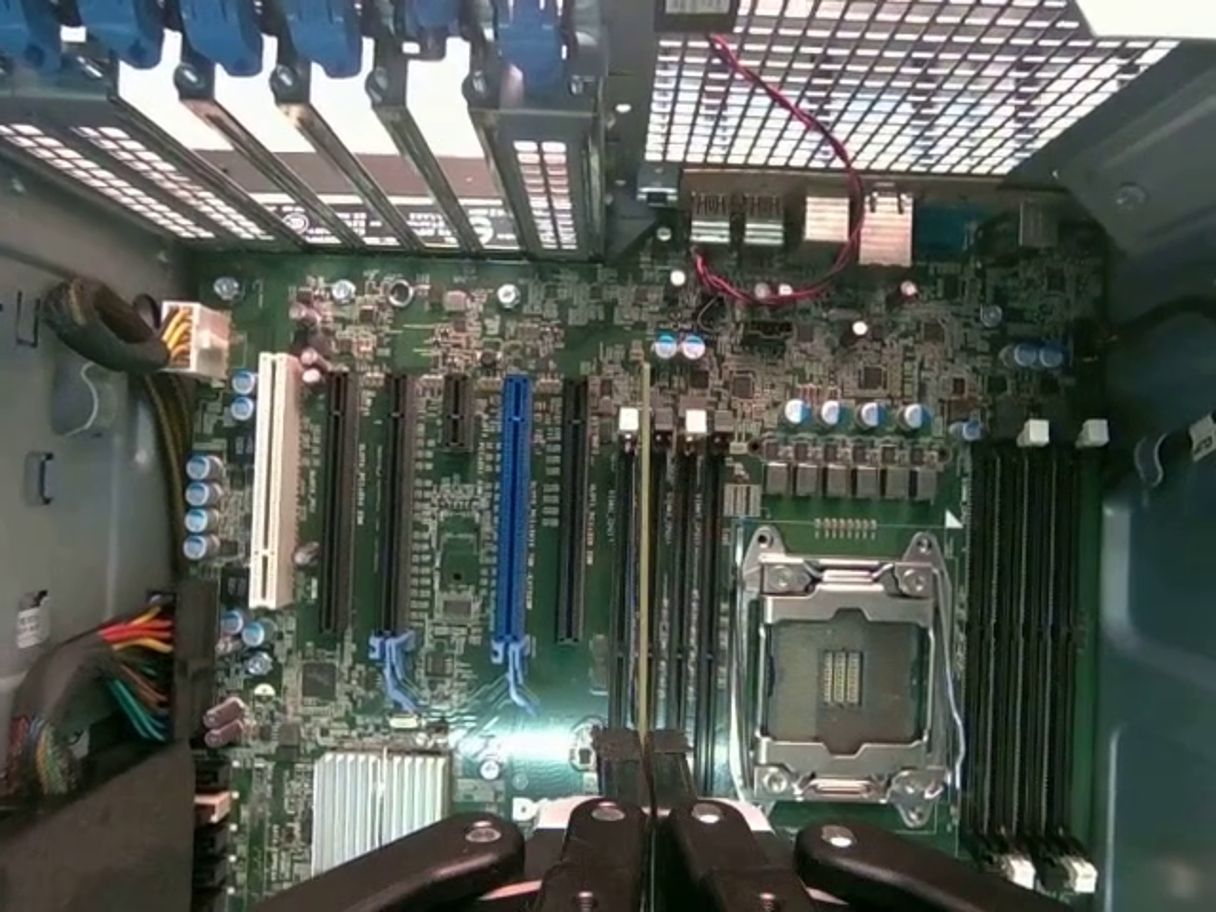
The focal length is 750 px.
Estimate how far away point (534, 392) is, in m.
0.26
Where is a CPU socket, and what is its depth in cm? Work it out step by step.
Location: (855, 721)
Edge pixels: (849, 801), (853, 560)
Size in the image = √((853 − 849)² + (801 − 560)²) = 241 px
True size ≈ 8.3 cm
Depth = focal length × true size ÷ size in the image = 750 × 8.3 ÷ 241 = 25.8 cm
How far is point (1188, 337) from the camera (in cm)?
22.6
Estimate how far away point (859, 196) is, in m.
0.23
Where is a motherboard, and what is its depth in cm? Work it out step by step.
Location: (525, 508)
Edge pixels: (220, 582), (1082, 539)
Size in the image = √((1082 − 220)² + (582 − 539)²) = 863 px
True size ≈ 30.1 cm
Depth = focal length × true size ÷ size in the image = 750 × 30.1 ÷ 863 = 26.2 cm
